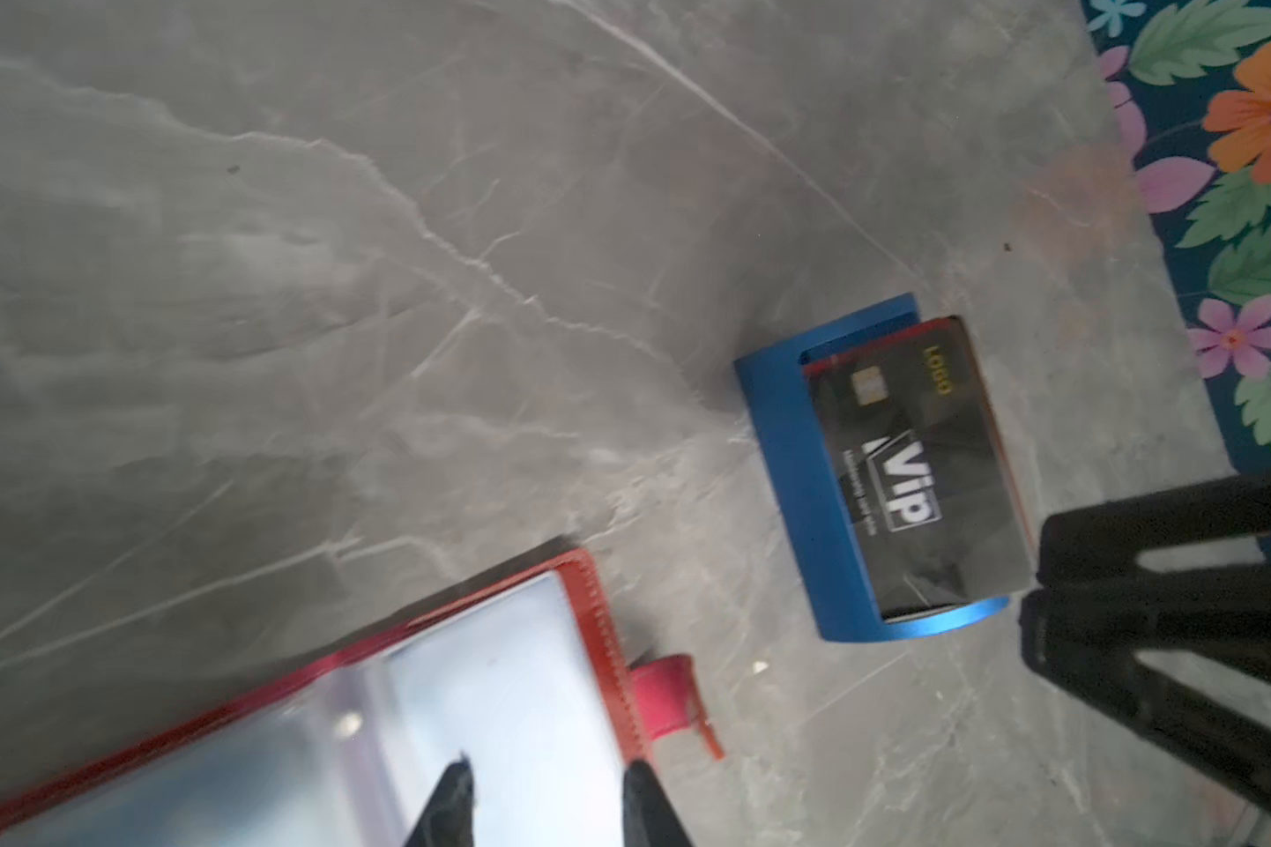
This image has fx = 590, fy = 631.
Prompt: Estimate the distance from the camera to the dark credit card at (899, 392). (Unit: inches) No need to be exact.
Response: 8 inches

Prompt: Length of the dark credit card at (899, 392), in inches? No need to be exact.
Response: 3 inches

